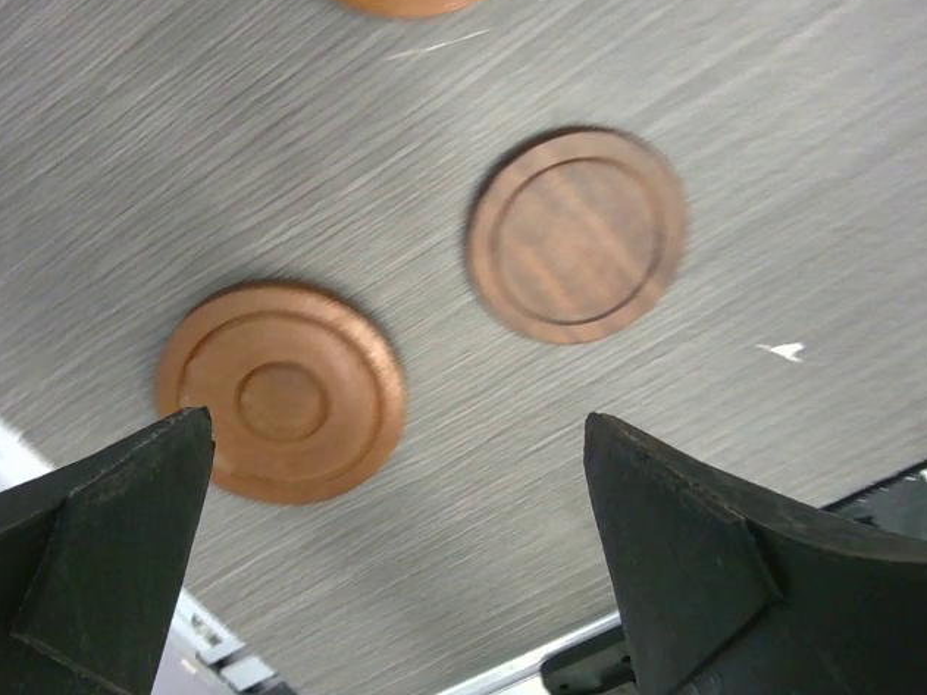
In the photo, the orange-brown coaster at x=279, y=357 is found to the left of the gripper.
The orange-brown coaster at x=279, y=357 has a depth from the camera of 27.0 cm.
